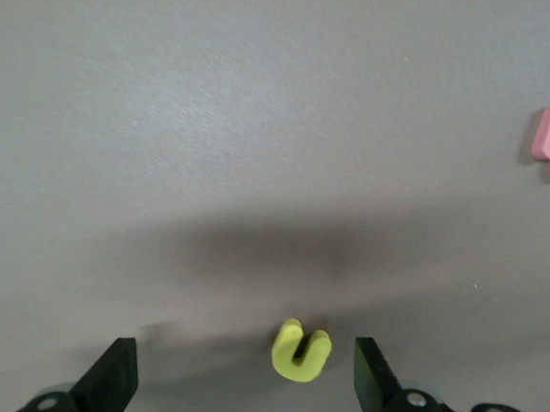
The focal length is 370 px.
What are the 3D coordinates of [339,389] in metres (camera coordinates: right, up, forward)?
(0.031, -0.088, 0.178)

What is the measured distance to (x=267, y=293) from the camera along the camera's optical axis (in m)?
0.17

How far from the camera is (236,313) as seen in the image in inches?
6.77

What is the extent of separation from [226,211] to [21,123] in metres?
0.10

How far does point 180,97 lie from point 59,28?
0.06 metres

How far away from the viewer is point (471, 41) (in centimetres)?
16.9

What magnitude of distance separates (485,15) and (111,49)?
0.551 feet

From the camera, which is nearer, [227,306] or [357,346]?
[357,346]

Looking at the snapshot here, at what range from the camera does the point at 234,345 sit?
0.17 m

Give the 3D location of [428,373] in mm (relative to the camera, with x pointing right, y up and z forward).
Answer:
(75, -81, 181)

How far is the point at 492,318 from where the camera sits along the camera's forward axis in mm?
181

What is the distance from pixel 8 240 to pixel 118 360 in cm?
8.1

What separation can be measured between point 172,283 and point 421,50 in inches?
6.10

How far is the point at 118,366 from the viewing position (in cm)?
13.2

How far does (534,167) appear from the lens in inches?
6.93

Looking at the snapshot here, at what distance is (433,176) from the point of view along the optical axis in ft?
0.57

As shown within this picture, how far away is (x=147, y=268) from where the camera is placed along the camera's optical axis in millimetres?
168

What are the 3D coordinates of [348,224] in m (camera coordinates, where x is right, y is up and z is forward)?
(0.034, -0.009, 0.172)

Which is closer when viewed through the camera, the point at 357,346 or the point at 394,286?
the point at 357,346

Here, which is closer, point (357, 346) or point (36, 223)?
point (357, 346)
